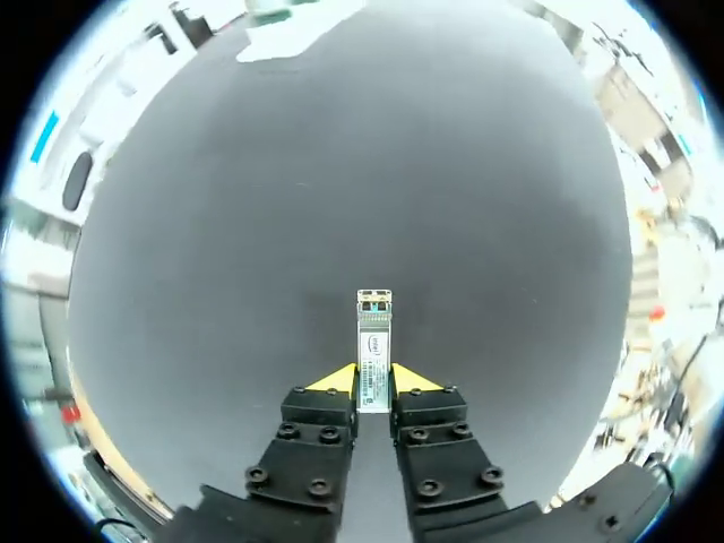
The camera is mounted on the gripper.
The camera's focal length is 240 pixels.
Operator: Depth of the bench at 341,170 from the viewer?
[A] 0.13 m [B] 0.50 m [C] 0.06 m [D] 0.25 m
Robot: A
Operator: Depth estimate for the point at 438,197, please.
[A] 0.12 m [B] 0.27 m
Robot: A
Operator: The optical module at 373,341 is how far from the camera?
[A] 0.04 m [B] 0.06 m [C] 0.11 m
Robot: C
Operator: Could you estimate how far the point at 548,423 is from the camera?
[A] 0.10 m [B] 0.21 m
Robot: A
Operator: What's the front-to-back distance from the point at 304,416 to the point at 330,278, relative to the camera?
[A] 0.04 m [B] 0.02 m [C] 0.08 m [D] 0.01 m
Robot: A
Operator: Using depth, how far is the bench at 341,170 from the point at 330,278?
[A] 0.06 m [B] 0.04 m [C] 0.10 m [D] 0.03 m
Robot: A
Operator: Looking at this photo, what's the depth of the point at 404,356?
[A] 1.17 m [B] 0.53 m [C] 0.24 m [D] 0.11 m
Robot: D
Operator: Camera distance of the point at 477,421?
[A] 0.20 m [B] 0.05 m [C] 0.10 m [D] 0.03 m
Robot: C
